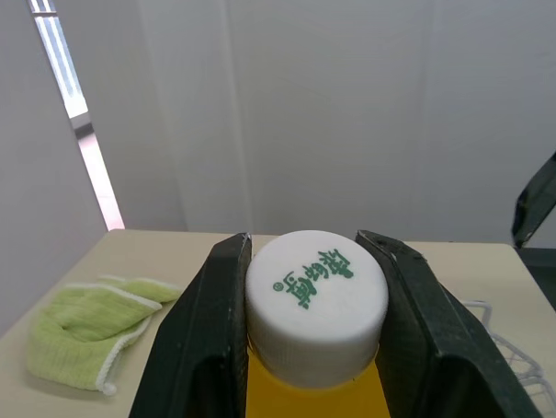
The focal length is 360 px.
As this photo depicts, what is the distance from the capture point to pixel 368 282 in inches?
3.01

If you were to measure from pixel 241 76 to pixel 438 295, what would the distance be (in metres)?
0.905

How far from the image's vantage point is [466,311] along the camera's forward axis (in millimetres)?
64

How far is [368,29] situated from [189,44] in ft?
1.344

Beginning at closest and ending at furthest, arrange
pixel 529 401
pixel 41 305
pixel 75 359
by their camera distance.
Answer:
pixel 529 401
pixel 75 359
pixel 41 305

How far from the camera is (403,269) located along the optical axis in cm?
7.4

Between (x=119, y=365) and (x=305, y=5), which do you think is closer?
(x=119, y=365)

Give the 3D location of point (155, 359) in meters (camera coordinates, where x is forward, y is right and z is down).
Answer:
(0.059, -0.020, 0.025)

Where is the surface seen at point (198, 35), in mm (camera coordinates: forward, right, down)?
(840, -187, -405)

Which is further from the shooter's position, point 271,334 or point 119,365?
point 119,365

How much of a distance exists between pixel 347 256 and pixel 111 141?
2.867 ft

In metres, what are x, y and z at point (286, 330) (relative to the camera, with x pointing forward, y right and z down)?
(0.070, 0.002, 0.024)

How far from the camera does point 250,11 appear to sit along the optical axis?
829mm

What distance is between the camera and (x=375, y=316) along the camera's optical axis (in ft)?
0.236

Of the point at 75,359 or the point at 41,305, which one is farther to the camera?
the point at 41,305

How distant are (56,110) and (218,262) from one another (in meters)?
0.836

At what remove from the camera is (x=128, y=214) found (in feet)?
3.025

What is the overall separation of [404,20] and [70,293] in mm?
851

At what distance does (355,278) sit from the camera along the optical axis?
7.7 cm

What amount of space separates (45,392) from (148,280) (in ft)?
0.574

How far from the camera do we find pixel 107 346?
42.7cm

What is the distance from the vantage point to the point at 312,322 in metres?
0.070

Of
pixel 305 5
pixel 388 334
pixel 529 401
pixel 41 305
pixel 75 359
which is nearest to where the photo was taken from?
pixel 529 401
